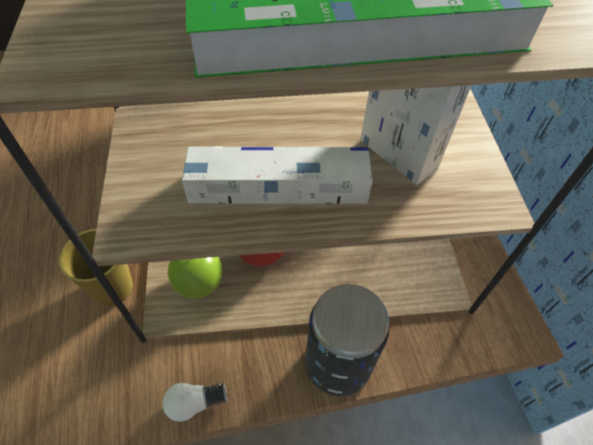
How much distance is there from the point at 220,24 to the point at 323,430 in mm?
1268

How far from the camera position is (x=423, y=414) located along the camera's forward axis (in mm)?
1360

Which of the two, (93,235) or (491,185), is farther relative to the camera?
(93,235)

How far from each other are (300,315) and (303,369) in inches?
2.81

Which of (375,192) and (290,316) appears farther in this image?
(290,316)

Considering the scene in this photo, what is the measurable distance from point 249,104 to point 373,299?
281mm

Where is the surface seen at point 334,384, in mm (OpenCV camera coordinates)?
(44, 187, 540)

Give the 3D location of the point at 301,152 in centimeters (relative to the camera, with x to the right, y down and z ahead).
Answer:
(0.5, -7.2, 48.6)

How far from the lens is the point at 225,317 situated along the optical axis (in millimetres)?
628

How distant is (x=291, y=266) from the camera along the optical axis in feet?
2.22

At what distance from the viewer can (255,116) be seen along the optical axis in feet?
1.87

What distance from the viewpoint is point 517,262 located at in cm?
128.6

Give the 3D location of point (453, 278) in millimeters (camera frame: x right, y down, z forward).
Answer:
(222, 79, 670)

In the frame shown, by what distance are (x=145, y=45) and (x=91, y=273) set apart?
1.352 feet

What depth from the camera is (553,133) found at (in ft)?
3.52

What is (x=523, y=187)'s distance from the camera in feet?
3.96

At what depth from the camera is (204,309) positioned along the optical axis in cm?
63.4

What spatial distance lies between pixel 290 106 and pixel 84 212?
1.252 feet

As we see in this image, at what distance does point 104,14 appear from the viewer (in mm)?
348

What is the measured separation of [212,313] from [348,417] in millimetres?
882
